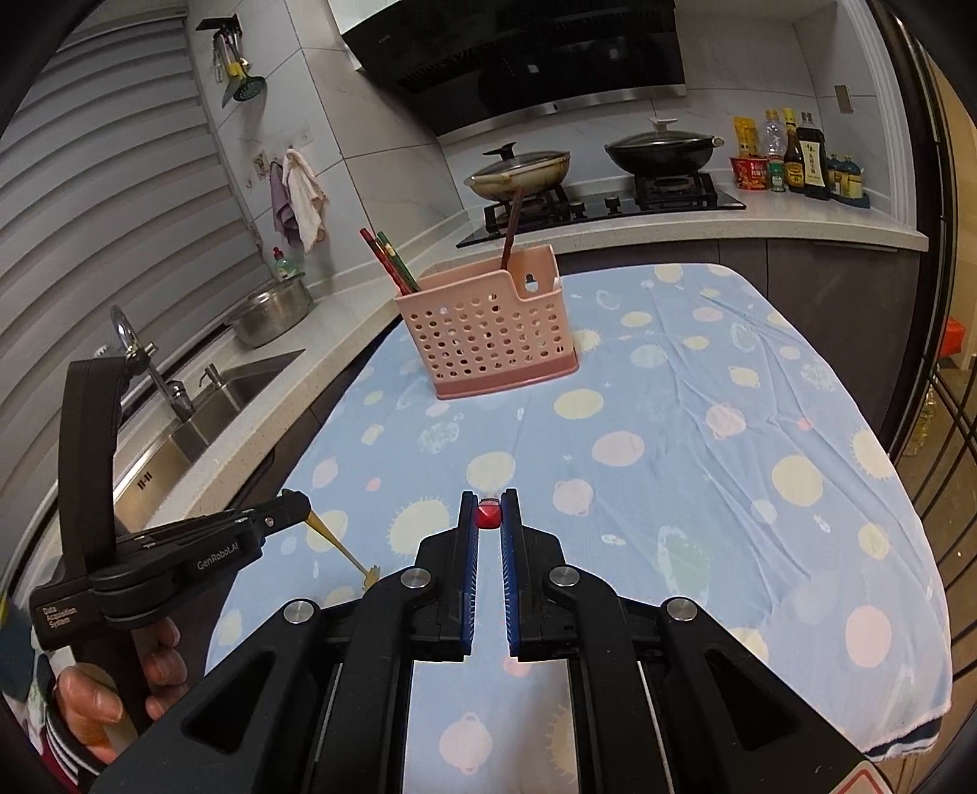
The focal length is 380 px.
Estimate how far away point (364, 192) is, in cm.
83.5
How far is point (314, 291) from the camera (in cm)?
105.9
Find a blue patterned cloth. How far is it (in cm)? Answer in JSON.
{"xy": [707, 462], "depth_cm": 28.2}
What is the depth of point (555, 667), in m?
0.198
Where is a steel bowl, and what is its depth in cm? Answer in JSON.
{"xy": [276, 307], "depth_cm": 83.5}
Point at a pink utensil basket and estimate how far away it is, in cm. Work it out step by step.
Position in the image: (486, 331)
Opposite edges: (416, 346), (564, 305)
Span in the image = sqrt((564 - 416)**2 + (346 - 305)**2) = 154 px
True span ~ 17.7 cm
Depth = focal length * true span / span in the image = 380 * 17.7 / 154 = 43.7 cm
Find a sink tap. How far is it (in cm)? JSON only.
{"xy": [171, 389], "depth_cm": 66.8}
